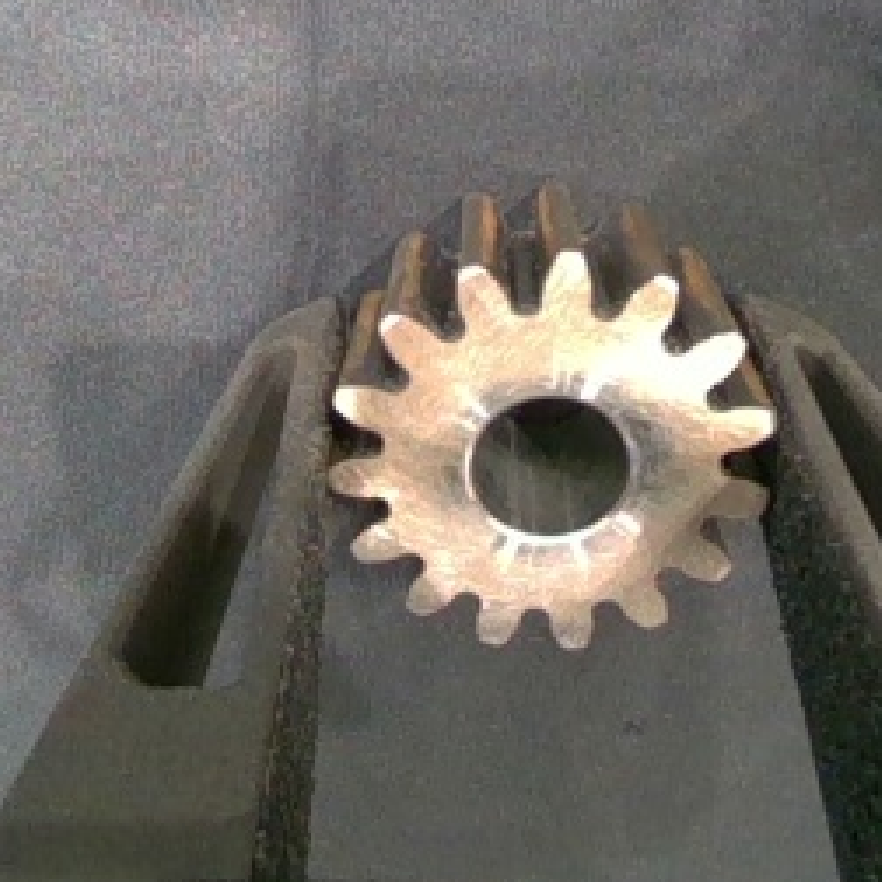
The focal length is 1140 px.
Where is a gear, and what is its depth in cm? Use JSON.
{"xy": [558, 393], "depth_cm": 10.2}
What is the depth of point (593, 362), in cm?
10.1
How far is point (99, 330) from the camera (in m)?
0.128
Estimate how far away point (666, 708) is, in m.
0.147
